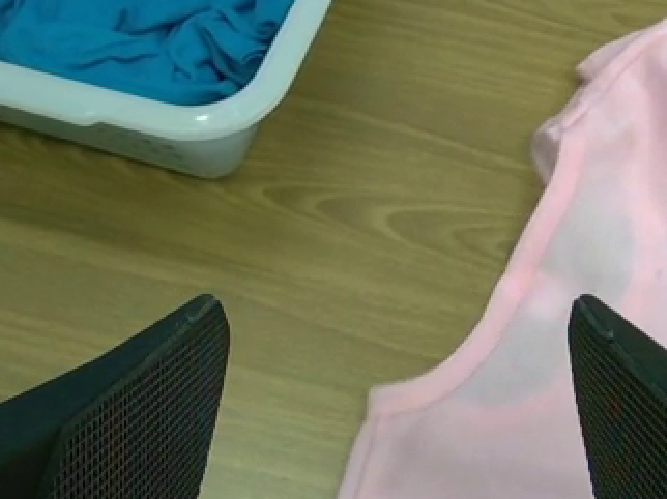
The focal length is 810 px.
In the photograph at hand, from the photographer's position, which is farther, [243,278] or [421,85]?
[421,85]

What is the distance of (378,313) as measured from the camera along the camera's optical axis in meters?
0.382

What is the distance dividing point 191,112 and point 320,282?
11.6 centimetres

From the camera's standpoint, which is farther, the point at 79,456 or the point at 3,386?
the point at 3,386

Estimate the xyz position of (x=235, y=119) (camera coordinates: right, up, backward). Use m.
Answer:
(-0.036, 0.048, -0.304)

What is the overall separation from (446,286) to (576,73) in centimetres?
15.4

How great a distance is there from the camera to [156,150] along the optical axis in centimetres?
37.9

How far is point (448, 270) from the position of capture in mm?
391

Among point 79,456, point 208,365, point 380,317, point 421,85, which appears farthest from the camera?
point 421,85

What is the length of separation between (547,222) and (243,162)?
15.7 cm

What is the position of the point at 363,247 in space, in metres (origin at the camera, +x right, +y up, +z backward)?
(0.015, 0.001, -0.397)

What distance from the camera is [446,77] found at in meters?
0.442

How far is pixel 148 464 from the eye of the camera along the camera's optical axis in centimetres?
11.3

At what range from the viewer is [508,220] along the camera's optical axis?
40.3cm

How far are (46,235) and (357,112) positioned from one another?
0.165 m

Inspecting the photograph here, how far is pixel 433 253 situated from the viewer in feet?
1.295

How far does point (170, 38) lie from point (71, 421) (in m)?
0.296

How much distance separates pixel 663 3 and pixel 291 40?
271mm

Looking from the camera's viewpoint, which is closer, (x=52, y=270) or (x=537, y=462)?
(x=537, y=462)

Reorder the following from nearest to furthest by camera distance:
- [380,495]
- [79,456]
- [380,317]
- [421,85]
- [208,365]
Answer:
[79,456] < [208,365] < [380,495] < [380,317] < [421,85]

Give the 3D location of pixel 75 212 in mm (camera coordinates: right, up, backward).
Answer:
(-123, 18, -407)

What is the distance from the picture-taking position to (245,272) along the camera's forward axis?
0.392 metres

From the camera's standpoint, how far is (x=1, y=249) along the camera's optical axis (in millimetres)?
398
